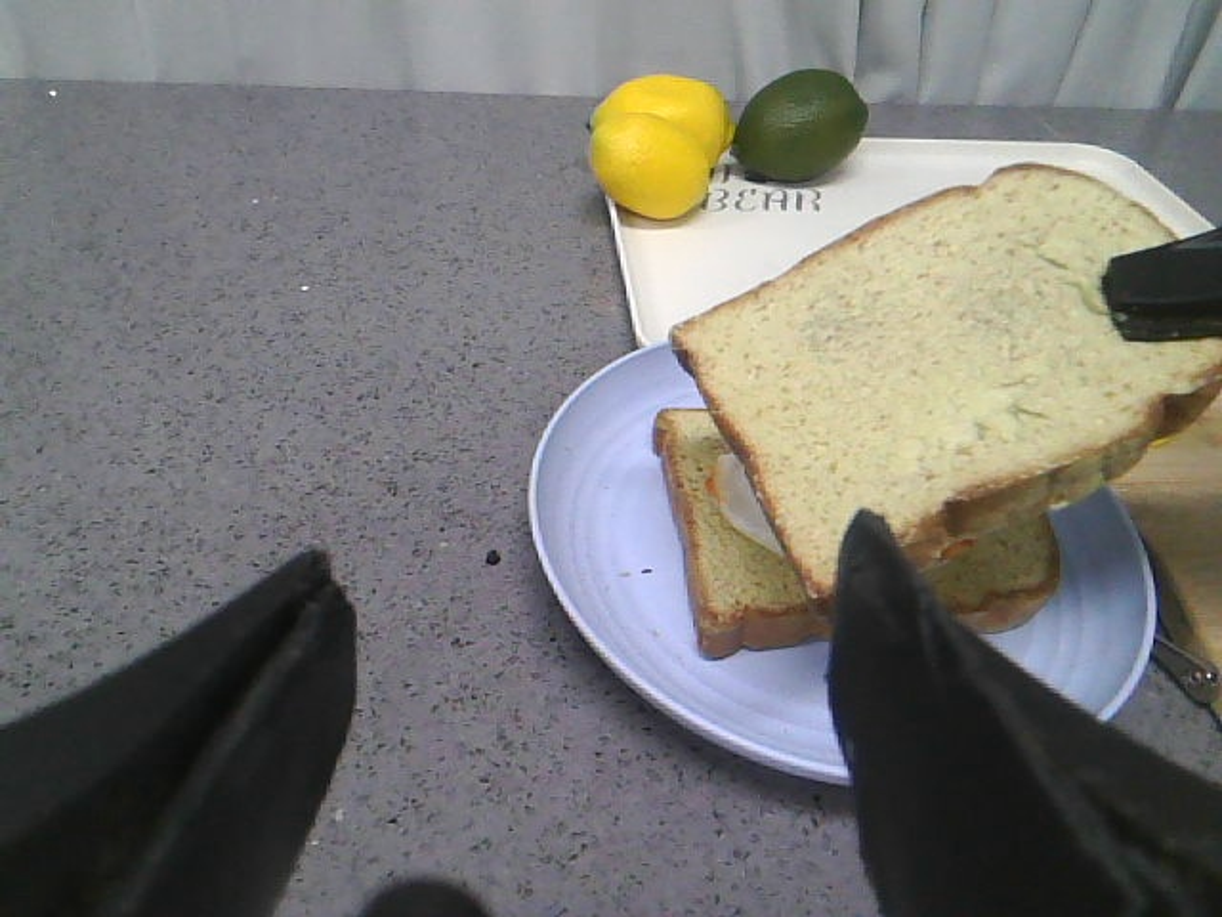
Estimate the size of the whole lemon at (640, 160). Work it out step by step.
Physical span ≈ 7.5 cm
Endpoints: (590, 135), (704, 193)
Span in pixels = √((704 - 590)² + (193 - 135)²) = 128 px
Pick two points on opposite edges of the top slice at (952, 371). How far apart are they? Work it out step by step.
Physical span ≈ 11.2 cm
Endpoints: (752, 479), (1100, 292)
Span in pixels = √((1100 - 752)² + (479 - 292)²) = 395 px
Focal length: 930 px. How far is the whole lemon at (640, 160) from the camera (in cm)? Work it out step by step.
Distance from the camera = focal length · physical span / span in pixels = 930 · 7.5 / 128 = 54.5 cm
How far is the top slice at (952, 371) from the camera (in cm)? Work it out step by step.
Distance from the camera = focal length · physical span / span in pixels = 930 · 11.2 / 395 = 26.4 cm
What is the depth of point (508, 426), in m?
0.418
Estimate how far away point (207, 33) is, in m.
0.673
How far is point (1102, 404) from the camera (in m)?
0.253
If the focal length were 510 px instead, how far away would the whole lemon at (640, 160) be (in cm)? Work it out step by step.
Distance from the camera = focal length · physical span / span in pixels = 510 · 7.5 / 128 = 29.9 cm
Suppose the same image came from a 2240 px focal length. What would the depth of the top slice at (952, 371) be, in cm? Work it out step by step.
Distance from the camera = focal length · physical span / span in pixels = 2240 · 11.2 / 395 = 63.5 cm
